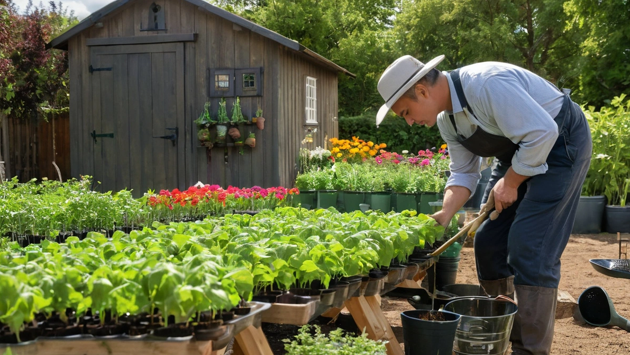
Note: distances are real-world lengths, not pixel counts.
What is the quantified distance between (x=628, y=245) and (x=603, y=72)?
1143 cm

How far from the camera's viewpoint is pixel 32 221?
175 inches

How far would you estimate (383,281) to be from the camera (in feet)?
9.75

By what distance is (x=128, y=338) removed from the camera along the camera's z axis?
1.72m

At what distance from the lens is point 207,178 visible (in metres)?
9.22

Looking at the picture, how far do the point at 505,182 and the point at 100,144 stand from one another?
7.96 metres

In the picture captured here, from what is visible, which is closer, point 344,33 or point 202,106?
point 202,106

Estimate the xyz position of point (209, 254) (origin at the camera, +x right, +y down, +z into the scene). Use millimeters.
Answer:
(-382, 276, 2105)

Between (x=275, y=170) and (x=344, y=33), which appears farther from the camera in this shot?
(x=344, y=33)

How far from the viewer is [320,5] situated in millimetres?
24702

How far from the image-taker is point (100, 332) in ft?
5.86

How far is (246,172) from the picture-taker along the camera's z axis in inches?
361

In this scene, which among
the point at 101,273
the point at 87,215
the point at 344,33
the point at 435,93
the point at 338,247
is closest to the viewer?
the point at 101,273

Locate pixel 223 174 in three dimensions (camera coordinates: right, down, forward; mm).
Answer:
(-1446, -55, 9194)

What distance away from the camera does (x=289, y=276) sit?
7.34ft

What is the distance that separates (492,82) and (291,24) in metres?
21.7

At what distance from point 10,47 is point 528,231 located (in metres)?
12.9

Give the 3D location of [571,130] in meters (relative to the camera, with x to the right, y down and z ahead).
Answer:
(1.31, -0.24, 3.00)

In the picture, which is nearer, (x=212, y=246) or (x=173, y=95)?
(x=212, y=246)

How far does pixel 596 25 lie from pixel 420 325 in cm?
1689

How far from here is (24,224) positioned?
4503 mm

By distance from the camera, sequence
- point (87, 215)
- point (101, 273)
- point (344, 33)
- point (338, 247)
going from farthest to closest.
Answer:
point (344, 33) > point (87, 215) > point (338, 247) > point (101, 273)

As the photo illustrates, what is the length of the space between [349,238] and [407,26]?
20.1 m
